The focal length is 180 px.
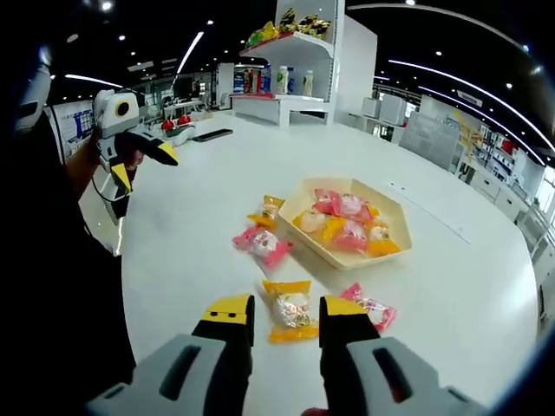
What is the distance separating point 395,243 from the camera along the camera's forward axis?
235mm

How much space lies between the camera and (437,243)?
0.828ft

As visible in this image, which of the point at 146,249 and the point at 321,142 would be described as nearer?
the point at 146,249

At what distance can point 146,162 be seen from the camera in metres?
0.475

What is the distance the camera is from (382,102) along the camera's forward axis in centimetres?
189.6

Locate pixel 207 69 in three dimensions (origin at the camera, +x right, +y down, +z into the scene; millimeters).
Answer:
(-2812, -5069, 4754)

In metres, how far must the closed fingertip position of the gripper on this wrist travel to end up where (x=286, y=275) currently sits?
0.082

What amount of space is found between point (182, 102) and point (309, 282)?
22.814ft

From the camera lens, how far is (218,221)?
27.4cm

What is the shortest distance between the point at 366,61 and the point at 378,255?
3.539 meters

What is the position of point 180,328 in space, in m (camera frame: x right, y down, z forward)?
(-0.107, 0.123, 0.136)

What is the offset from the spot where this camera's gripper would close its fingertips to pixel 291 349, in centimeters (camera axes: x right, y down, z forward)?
(-0.5, 7.7, 0.7)

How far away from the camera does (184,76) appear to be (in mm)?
4484

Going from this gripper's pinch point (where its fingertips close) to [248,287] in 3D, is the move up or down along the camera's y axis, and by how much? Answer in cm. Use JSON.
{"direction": "down", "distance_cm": 3.2}

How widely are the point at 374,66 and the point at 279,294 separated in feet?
12.752

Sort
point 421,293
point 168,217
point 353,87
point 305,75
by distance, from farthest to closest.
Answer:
point 353,87 > point 305,75 > point 168,217 > point 421,293

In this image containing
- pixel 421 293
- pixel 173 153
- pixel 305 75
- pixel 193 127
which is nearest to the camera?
pixel 421 293

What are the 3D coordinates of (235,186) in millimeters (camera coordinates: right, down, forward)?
(-101, -45, 361)

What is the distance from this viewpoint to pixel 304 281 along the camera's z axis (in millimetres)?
192

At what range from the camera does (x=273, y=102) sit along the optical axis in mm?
824

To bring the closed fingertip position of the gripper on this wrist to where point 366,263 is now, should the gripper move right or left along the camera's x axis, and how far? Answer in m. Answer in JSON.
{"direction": "right", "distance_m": 0.087}

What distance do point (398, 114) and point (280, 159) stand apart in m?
2.242

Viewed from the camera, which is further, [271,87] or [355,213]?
[271,87]

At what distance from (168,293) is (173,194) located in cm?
22.8

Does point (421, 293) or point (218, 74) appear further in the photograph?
point (218, 74)

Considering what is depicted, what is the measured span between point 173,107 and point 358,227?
21.055 ft

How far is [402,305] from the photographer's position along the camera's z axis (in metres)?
0.167
